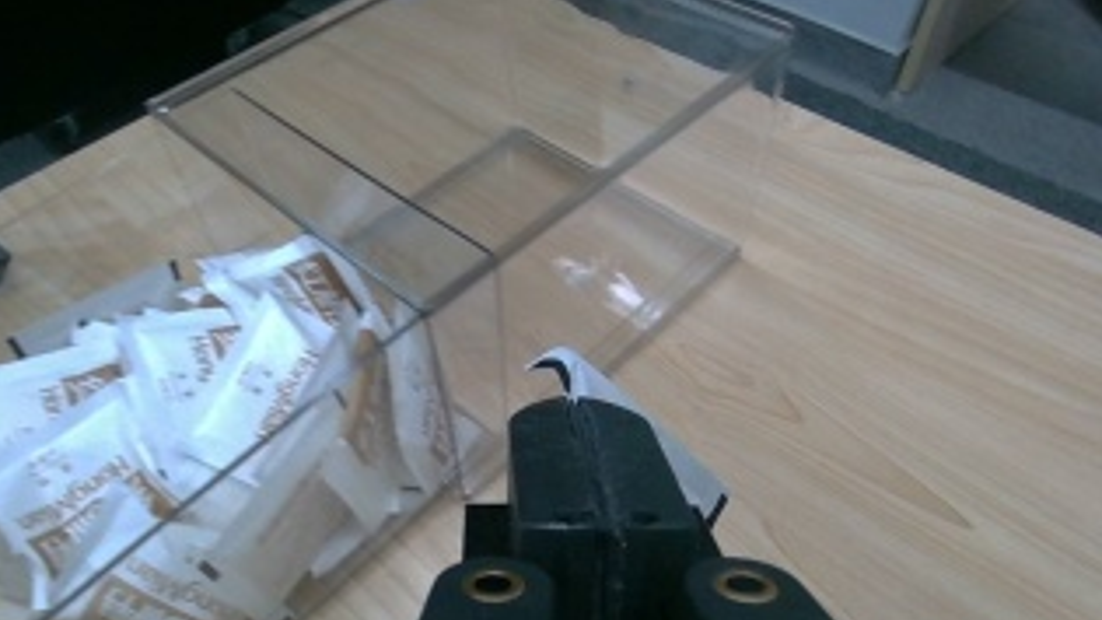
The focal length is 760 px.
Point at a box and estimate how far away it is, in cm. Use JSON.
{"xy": [418, 152], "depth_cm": 39.4}
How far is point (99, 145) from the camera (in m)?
0.451
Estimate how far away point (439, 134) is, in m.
0.396
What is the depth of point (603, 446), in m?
0.106
